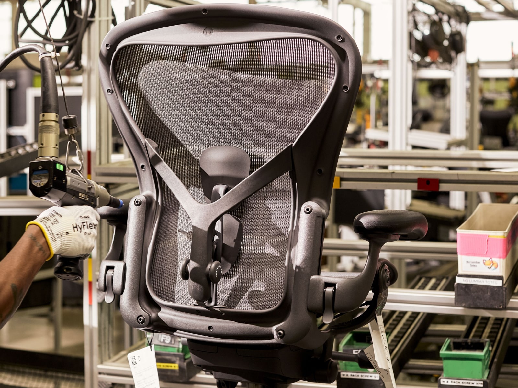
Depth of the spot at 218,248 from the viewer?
171 cm.
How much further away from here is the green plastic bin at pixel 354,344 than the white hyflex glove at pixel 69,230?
47 cm.
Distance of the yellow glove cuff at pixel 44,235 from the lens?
176 cm.
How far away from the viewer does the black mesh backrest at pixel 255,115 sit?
169 cm.
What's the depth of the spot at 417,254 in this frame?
275 cm.
